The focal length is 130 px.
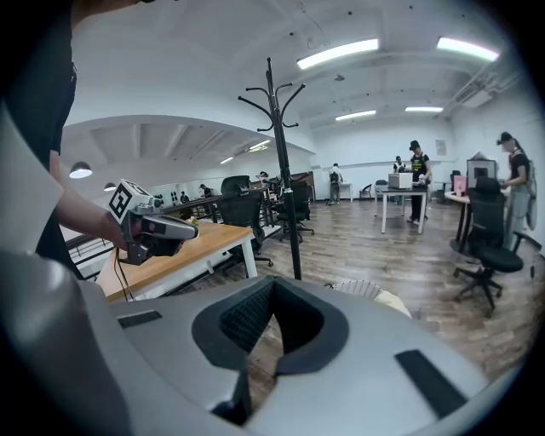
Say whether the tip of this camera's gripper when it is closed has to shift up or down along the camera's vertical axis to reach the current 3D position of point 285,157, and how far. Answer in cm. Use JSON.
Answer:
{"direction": "up", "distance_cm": 37.5}

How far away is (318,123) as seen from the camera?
4212mm

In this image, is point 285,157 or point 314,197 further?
point 314,197

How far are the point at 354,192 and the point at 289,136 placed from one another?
3.380 m

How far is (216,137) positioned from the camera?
4.390 metres

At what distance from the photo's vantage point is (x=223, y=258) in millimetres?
1827

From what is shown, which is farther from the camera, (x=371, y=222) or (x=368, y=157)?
(x=368, y=157)

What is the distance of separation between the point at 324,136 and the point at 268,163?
276.5cm

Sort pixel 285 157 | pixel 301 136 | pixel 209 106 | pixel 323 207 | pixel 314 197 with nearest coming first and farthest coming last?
1. pixel 285 157
2. pixel 209 106
3. pixel 301 136
4. pixel 323 207
5. pixel 314 197

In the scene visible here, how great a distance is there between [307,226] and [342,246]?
1.152 meters

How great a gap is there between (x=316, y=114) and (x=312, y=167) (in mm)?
2182

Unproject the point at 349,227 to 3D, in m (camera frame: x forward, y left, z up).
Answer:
(2.385, -1.516, -0.229)

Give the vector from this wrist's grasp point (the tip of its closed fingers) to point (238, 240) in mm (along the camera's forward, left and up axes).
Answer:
(711, 232, -105)

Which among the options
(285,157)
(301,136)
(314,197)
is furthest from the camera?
(314,197)

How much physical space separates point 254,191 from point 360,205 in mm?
4021

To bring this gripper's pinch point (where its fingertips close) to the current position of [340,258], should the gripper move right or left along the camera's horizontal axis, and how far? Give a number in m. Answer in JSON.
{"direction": "right", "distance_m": 0.862}

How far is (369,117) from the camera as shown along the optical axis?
330.1cm

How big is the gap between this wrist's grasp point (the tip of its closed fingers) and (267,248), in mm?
2099

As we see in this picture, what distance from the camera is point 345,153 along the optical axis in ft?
14.298

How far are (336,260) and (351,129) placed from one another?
499.7 cm

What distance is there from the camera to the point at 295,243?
0.775 m

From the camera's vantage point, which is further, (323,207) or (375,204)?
(323,207)

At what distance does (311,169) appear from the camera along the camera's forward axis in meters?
5.359

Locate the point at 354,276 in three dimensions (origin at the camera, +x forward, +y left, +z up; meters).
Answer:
(1.171, -0.854, -0.639)

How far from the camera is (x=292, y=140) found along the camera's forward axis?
11.112 feet

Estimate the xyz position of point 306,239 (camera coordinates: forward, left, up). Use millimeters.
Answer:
(2233, -577, -414)

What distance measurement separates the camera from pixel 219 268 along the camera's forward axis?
5.533 feet
